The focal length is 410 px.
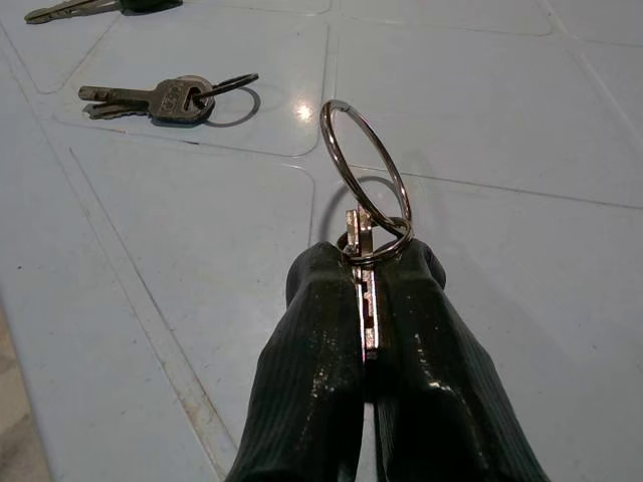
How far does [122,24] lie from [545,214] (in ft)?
0.696

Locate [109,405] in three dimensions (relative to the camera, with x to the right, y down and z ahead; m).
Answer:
(-0.048, 0.038, 0.091)

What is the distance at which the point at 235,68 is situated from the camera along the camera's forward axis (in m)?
0.177

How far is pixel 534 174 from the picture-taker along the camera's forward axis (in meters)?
0.137

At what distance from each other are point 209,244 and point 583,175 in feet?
0.408

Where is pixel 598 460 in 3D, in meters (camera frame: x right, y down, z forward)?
(0.057, 0.046, 0.084)

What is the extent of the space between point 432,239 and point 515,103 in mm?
83

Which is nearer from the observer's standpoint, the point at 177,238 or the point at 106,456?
the point at 106,456

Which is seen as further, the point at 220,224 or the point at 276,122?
the point at 276,122

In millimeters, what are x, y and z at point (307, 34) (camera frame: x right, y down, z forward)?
(-7, -98, 197)

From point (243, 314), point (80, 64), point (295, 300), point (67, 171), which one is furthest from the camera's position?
point (80, 64)

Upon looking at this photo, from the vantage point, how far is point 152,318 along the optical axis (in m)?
0.105

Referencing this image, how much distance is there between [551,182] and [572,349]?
6.0 centimetres

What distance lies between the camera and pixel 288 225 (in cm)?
12.3

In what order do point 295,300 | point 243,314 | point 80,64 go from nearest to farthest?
point 295,300, point 243,314, point 80,64

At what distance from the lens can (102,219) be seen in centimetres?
12.6

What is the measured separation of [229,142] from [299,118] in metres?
0.028

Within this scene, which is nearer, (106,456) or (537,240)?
(106,456)

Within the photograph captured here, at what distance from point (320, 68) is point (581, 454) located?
0.160 metres

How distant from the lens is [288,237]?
0.120 metres

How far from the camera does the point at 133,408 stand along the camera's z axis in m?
0.091

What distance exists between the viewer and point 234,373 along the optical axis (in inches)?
3.75

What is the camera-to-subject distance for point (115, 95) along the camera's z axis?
0.529ft
